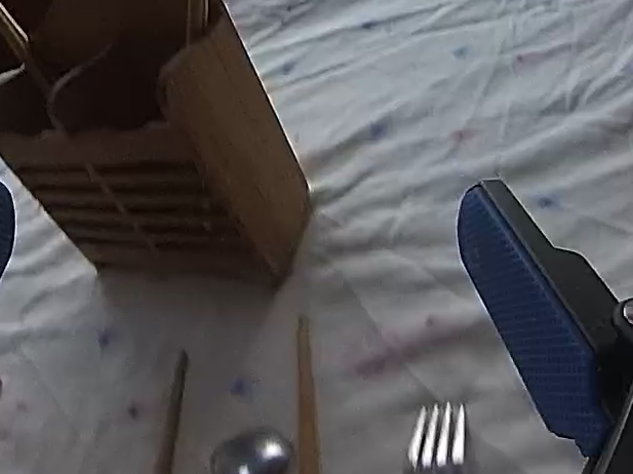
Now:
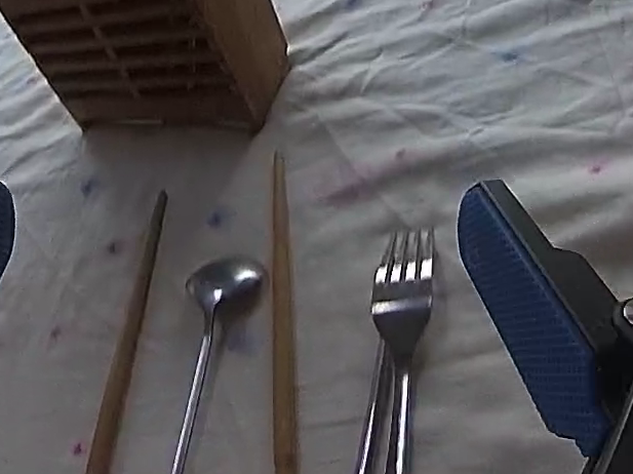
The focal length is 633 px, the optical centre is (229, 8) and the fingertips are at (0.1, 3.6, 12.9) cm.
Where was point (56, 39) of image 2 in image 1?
[63, 191]
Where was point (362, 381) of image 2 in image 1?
out of view
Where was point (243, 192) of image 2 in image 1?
[267, 357]
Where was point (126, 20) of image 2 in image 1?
[135, 182]
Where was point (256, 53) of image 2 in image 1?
[276, 208]
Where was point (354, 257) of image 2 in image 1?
[383, 436]
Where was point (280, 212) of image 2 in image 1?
[306, 383]
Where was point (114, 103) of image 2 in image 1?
[128, 251]
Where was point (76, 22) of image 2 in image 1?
[82, 178]
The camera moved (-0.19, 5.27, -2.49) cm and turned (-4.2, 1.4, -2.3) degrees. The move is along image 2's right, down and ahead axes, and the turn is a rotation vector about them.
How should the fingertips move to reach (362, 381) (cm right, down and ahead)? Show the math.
Same point in image 1: out of view, so can't triangulate
Estimated depth ≈ 18.9 cm
Right of the camera ≈ 4.6 cm
Down from the camera ≈ 12.9 cm
From the fingertips = (right, down, depth) - fingertips = (4.6, 12.9, 18.9) - (0.1, 3.6, 12.9) = (4.5, 9.3, 6.0) cm
Between the fingers? no
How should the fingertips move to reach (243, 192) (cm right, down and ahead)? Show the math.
Same point in image 1: (267, 357)
Lens distortion: too large to triangulate
Estimated depth ≈ 29.4 cm
Right of the camera ≈ 0.7 cm
Down from the camera ≈ 8.8 cm
From the fingertips = (right, down, depth) - fingertips = (0.7, 8.8, 29.4) - (0.1, 3.6, 12.9) = (0.6, 5.2, 16.5) cm
Between the fingers? no
